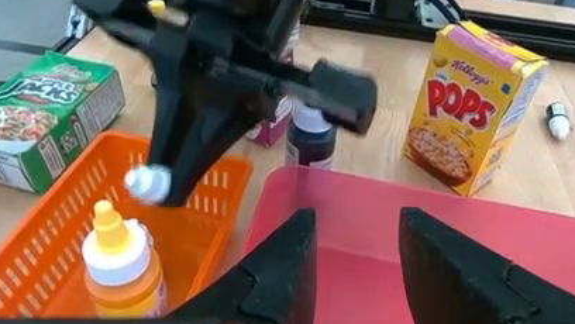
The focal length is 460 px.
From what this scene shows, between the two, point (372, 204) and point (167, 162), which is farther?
point (372, 204)

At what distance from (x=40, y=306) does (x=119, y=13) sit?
0.179m

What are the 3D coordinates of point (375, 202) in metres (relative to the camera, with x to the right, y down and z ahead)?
(0.057, 0.026, 0.293)

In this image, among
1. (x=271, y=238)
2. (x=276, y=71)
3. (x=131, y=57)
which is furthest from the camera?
(x=131, y=57)

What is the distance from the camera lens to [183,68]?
0.243 m

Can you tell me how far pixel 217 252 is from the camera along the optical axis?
26.6cm

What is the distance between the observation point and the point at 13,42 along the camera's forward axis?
7.143 ft

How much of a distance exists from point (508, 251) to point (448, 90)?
0.414 feet

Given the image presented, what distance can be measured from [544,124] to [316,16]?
0.302 m

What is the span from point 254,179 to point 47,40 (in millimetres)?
2219

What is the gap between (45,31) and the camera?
2265 mm

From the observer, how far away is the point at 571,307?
5.9 centimetres

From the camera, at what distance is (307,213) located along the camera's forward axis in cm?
10.3

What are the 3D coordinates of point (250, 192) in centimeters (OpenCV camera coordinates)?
(-2.9, 2.4, 37.0)

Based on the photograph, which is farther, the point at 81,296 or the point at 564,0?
the point at 564,0

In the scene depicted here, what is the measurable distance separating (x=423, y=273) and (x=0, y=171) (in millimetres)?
352

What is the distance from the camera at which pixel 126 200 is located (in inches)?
13.70

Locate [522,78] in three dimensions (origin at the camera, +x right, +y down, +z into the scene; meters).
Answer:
(0.157, -0.056, 0.293)

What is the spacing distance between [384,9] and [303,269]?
21.62 inches

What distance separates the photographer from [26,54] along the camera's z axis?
211.1 centimetres

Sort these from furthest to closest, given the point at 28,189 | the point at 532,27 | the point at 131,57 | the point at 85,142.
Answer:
the point at 532,27, the point at 131,57, the point at 85,142, the point at 28,189

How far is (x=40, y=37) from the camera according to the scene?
2.227 m

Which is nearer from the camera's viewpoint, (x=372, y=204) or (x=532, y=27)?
(x=372, y=204)
